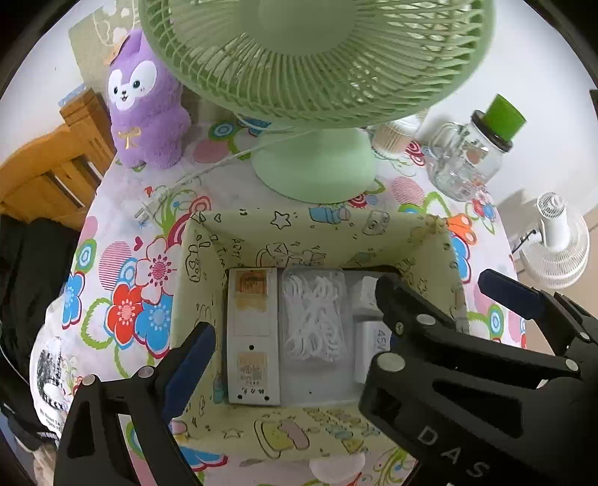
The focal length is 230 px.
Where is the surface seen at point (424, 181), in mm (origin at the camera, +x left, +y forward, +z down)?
(-191, 305, -123)

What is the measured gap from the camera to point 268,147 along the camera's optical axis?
27.3 cm

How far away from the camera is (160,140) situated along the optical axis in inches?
8.94

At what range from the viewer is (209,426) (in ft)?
0.370

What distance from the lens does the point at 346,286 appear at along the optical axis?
0.206 m

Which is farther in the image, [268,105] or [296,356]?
[296,356]

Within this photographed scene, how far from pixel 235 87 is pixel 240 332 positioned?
183 mm

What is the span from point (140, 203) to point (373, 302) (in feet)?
0.997

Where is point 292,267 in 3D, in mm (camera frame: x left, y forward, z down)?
(8, 203, 6)

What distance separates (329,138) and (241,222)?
0.684 feet

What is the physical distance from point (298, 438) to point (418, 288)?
0.154 m

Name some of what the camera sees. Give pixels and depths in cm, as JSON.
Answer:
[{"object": "flat white pack", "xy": [254, 336], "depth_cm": 18.0}]

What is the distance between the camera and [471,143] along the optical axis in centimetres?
21.0

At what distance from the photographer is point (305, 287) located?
201mm

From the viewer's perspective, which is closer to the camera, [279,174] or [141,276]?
[141,276]

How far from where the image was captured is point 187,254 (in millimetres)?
131

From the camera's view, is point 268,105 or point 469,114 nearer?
point 268,105

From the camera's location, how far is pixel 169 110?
0.685 ft
